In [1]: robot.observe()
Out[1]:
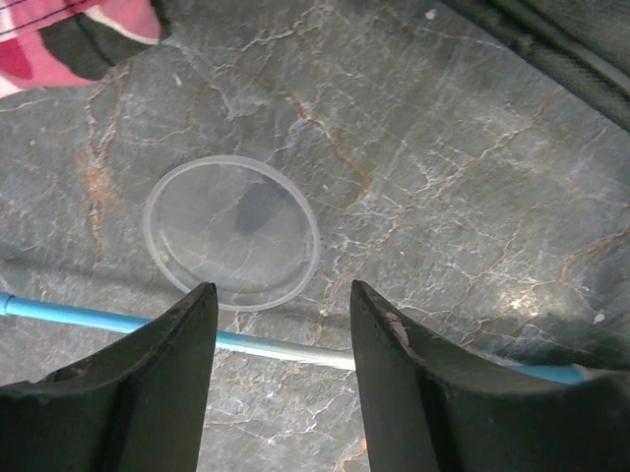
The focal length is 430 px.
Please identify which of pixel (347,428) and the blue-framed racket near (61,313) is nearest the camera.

The blue-framed racket near (61,313)

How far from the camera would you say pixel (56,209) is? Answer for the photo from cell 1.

About 16.5 cm

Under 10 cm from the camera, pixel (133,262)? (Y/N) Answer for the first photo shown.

N

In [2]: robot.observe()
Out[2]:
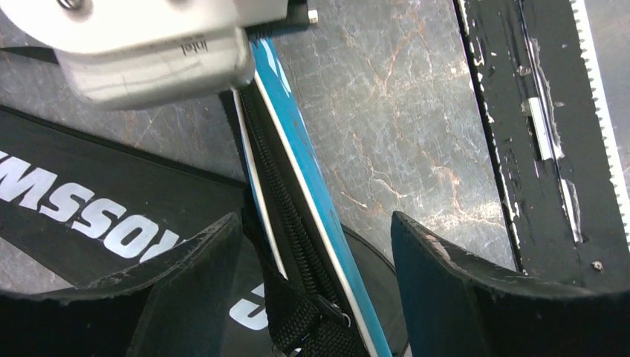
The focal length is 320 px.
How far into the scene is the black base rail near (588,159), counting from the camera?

About 35.1 cm

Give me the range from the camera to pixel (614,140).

About 35.0 cm

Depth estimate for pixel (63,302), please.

About 4.4 cm

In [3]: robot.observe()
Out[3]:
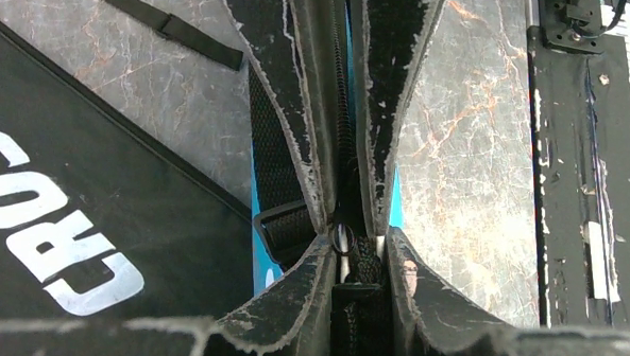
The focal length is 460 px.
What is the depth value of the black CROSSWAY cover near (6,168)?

About 35.7 cm

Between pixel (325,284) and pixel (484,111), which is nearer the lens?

Pixel (325,284)

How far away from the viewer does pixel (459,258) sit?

About 38.3 cm

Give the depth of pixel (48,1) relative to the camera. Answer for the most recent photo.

About 42.1 cm

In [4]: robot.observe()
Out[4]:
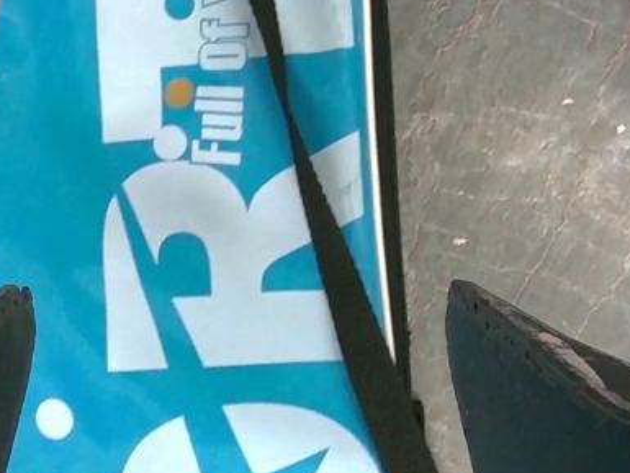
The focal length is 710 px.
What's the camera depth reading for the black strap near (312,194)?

About 26.3 cm

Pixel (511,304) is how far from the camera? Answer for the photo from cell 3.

About 37.4 cm

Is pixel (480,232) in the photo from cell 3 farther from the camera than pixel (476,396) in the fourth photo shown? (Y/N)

Y

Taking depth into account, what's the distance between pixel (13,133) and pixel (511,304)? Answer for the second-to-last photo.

About 41.5 cm

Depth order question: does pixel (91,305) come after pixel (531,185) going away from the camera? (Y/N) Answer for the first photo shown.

Y

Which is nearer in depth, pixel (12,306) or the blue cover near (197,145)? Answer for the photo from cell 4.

Pixel (12,306)

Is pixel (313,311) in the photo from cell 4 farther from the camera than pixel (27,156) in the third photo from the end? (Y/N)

N

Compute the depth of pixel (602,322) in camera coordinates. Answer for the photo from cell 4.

About 31.0 cm

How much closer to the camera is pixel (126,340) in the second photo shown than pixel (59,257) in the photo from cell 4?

21.0 cm

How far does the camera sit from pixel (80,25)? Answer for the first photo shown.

About 11.0 cm

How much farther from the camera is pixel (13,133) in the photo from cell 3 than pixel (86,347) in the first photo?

16.2 cm

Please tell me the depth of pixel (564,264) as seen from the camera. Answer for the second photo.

About 35.6 cm

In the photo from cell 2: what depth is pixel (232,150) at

About 37.3 cm

